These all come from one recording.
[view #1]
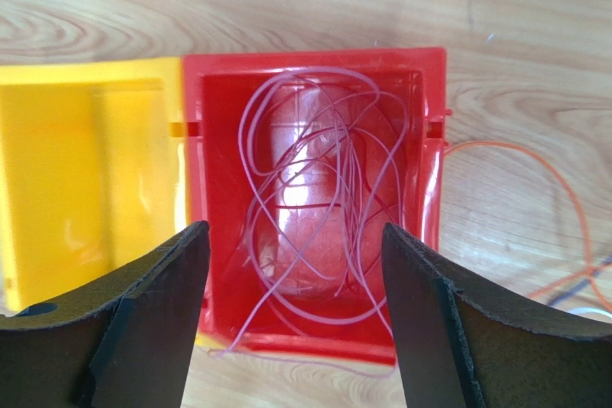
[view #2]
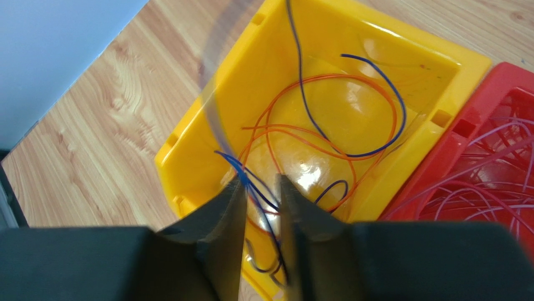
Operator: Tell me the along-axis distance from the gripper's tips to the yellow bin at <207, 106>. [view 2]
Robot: 4.0 centimeters.
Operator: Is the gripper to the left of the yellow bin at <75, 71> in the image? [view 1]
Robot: Nope.
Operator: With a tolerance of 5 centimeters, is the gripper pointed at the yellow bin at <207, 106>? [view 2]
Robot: Yep.
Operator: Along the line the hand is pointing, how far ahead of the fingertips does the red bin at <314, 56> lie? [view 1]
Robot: 7.9 centimeters.
